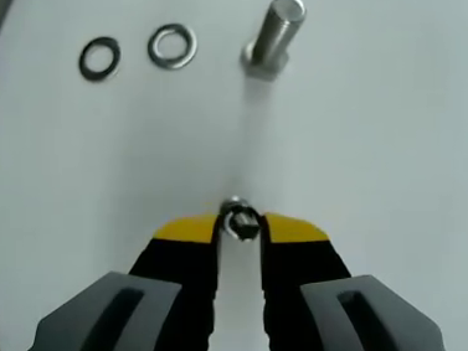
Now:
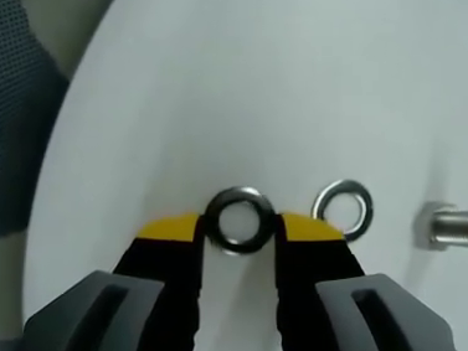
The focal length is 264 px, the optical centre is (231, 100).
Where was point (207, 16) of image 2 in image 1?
out of view
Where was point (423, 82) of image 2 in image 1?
out of view
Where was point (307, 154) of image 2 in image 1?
[145, 12]
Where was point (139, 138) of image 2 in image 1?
[47, 26]
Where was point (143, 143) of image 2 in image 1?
[49, 28]
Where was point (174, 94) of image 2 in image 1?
out of view
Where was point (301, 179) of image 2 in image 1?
[140, 26]
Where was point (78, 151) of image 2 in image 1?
[11, 46]
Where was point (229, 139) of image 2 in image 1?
[97, 12]
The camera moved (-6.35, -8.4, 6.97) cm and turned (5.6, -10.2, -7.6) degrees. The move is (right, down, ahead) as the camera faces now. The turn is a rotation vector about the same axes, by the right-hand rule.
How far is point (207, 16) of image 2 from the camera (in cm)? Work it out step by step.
Same point in image 1: out of view, so can't triangulate
Estimated depth ≈ 16.7 cm
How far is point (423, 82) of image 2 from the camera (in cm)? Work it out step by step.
Same point in image 1: out of view, so can't triangulate
Estimated depth ≈ 14.4 cm
